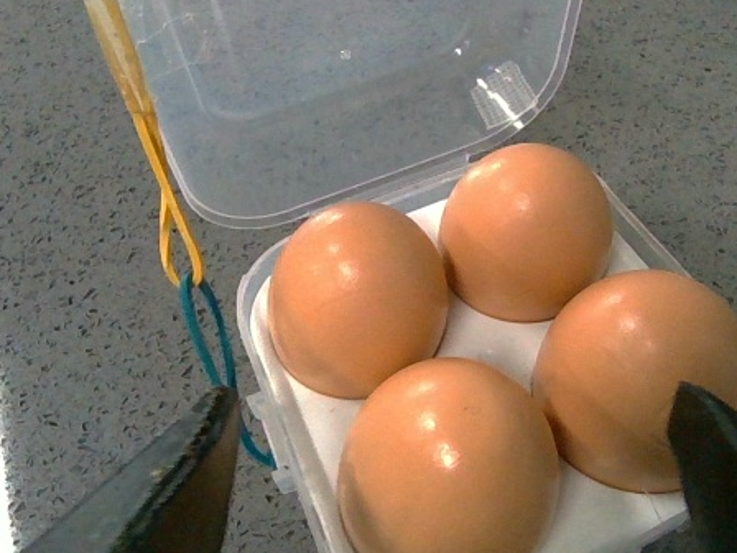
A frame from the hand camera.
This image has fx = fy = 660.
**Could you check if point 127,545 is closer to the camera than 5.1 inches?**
yes

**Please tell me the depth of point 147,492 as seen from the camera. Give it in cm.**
7.4

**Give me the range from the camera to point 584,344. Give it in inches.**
4.8

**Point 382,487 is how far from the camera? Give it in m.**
0.115

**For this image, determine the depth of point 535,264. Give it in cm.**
14.4

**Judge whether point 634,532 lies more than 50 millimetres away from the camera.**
yes

